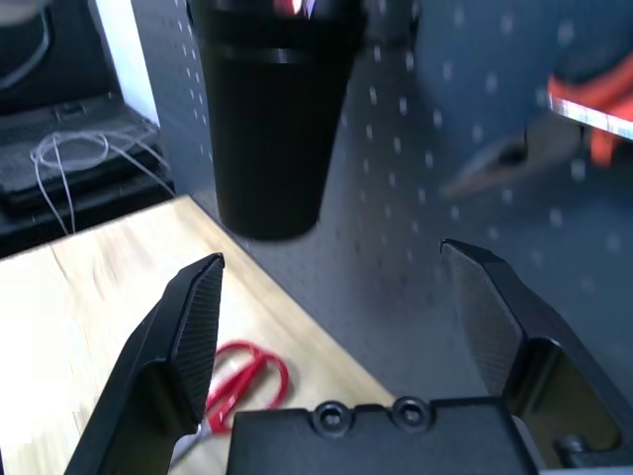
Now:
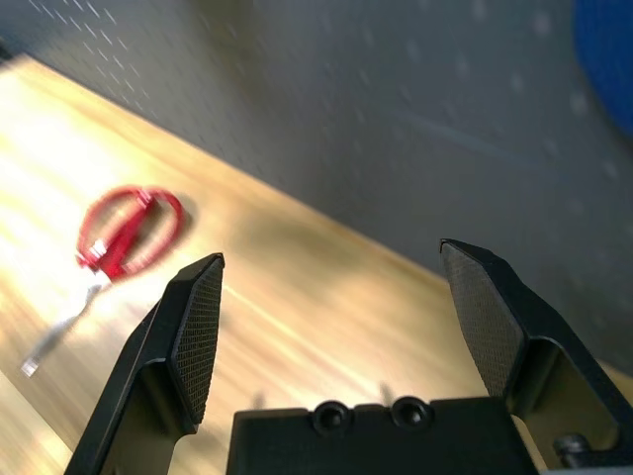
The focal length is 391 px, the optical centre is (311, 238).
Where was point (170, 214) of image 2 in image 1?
[276, 377]
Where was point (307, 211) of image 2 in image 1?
hidden
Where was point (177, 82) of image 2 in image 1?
[313, 267]
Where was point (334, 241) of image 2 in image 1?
hidden
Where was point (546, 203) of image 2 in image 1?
out of view
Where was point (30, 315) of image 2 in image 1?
hidden
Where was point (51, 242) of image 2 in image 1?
hidden
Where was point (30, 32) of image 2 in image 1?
[198, 184]
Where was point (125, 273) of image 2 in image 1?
[226, 431]
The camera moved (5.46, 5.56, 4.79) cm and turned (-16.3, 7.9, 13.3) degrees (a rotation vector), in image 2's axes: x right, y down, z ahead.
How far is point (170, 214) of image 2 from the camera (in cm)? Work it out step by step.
In image 1: (276, 377)
Lens distortion: small
Without the rotation = (276, 377) rotated by (16.3, -7.9, -13.3) degrees = (244, 273)
Shift in x = 244 - 170 = 74 px
Pixels from centre = 244 - 311 = -67 px
Depth = (focal length × move right - pixels from centre × move ahead) / shift = (391 × 5.46 - (-67) × 4.79) / 74 = (2134.86 - (-320.93)) / 74 = 2455.79 / 74 = 33.2 cm
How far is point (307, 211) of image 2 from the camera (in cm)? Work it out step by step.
In image 1: hidden, so can't triangulate
Depth by eye ≈ 33.3 cm
